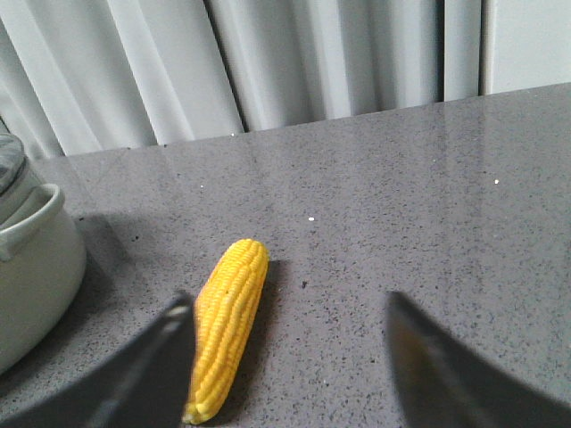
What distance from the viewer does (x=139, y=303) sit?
41.4 cm

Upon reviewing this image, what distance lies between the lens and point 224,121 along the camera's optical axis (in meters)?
0.687

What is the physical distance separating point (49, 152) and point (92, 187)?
0.206 meters

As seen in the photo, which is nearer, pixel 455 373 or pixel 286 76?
pixel 455 373

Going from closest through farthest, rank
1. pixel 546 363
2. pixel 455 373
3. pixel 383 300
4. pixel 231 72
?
pixel 455 373 → pixel 546 363 → pixel 383 300 → pixel 231 72

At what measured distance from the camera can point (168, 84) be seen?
0.656m

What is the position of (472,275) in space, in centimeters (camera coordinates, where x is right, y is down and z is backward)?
(14.9, 5.7, -35.7)

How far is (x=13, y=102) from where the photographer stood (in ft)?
2.406

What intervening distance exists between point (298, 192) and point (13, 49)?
0.511 metres

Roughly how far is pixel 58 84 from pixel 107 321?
444 mm

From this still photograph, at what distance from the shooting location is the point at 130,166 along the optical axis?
0.676 m

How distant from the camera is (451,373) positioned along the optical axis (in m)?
0.073

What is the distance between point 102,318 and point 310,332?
201 mm

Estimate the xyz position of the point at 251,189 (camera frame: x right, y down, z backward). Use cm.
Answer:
(-4.7, -1.9, -54.4)

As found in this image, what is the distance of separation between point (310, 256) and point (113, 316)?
191mm

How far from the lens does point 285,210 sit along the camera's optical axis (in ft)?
1.605

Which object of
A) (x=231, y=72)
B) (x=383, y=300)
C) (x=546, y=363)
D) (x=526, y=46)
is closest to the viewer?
(x=546, y=363)

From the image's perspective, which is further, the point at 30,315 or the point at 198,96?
the point at 198,96

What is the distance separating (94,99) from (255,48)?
0.277 metres

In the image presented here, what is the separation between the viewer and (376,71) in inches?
25.43

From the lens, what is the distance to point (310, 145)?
60.7cm

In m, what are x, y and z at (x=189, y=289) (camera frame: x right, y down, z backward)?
(-0.095, 0.081, -0.416)

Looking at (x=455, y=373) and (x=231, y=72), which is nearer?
(x=455, y=373)
